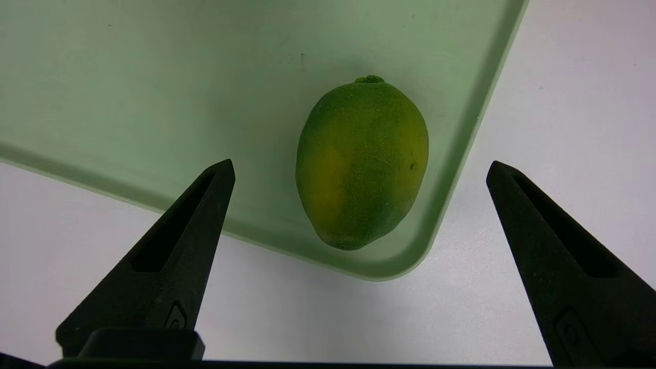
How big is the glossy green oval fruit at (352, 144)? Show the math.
Real span: about 7.0 cm
Endpoints: (325, 94), (397, 225)
Apparent span = sqrt((397 - 325)^2 + (225 - 94)^2) = 149 px
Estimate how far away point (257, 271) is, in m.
0.219
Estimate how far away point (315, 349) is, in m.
0.228
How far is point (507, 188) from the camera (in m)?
0.104
